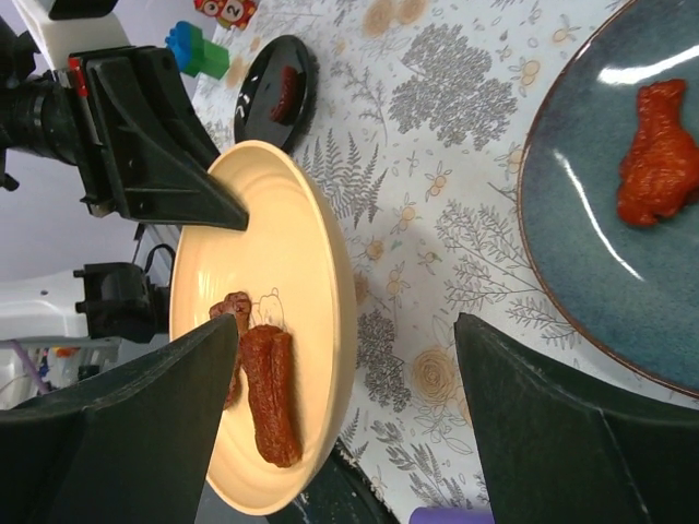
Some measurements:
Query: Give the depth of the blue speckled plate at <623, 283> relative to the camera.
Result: 22.0 cm
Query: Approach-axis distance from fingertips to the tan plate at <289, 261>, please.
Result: 7.5 cm
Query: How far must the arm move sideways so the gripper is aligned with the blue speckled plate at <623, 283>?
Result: right by 14.3 cm
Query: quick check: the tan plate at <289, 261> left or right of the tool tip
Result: left
